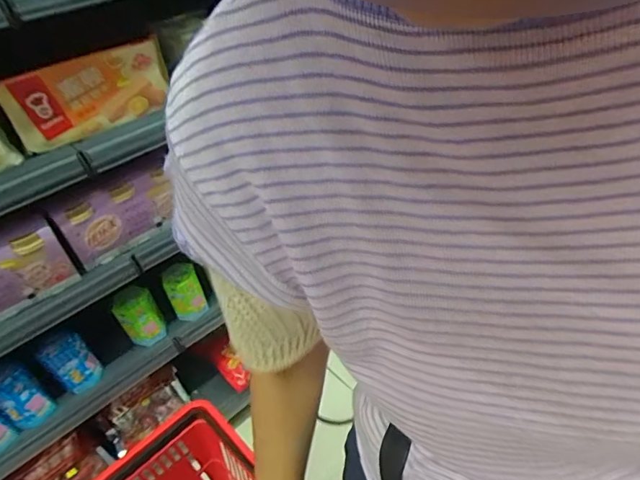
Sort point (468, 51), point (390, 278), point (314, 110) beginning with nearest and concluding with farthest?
point (468, 51), point (314, 110), point (390, 278)

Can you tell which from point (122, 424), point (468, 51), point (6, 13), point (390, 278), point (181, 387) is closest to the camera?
point (468, 51)

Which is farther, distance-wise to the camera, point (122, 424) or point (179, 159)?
point (122, 424)

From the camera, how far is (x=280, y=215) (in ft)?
0.69

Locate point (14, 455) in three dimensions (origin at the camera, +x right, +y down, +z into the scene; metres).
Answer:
(-0.603, 0.424, 0.853)

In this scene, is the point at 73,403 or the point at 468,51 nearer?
the point at 468,51

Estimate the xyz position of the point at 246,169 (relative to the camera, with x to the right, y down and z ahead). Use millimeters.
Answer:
(-35, -33, 209)

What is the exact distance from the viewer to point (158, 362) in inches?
40.46

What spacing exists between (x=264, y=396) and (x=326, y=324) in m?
0.21

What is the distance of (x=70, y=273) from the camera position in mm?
791

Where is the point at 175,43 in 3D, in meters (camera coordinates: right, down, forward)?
(-0.253, -0.343, 0.773)

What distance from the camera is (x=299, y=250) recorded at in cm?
21.8

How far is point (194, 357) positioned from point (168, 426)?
2.040ft

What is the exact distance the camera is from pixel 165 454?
0.62m

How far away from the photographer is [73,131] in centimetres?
72.6

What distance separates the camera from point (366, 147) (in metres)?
0.19

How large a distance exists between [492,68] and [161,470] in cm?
67.0

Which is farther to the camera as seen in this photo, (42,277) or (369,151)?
(42,277)

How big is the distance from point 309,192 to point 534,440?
0.594ft

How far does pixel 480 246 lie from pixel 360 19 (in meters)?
0.11

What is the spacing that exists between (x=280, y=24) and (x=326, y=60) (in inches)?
1.02

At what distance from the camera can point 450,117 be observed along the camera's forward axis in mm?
170

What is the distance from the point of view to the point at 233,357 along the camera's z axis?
1231 mm
